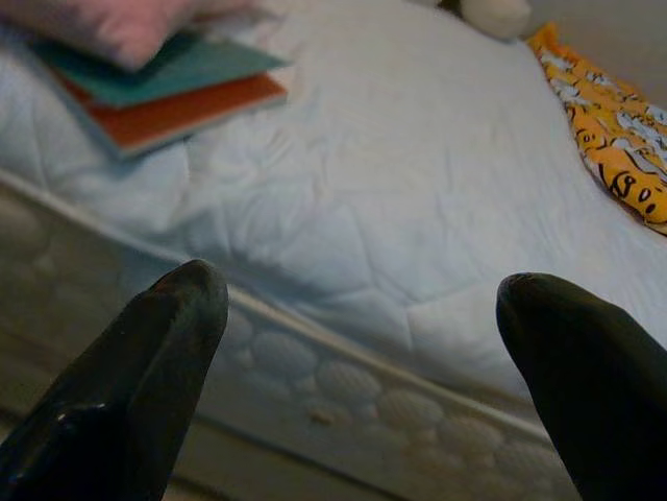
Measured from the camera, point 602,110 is 36.9 inches away.
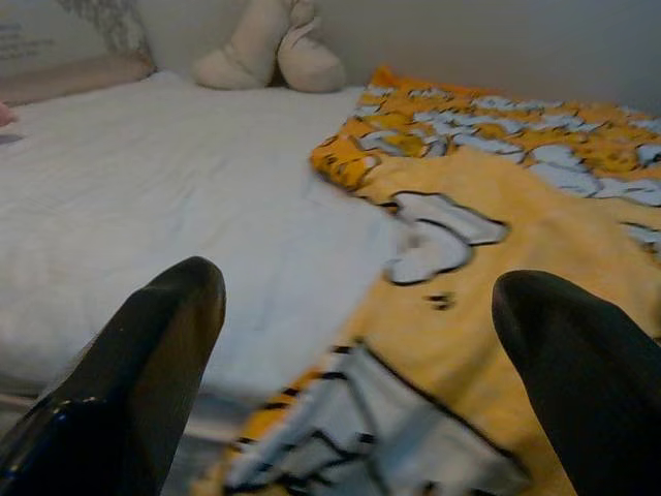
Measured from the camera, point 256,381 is 13.9 inches away.
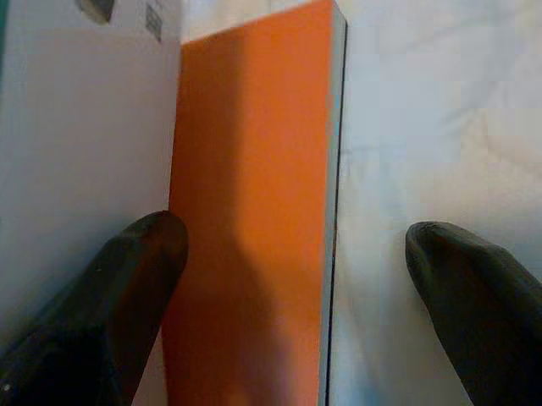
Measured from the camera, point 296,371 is 3.9 inches away.
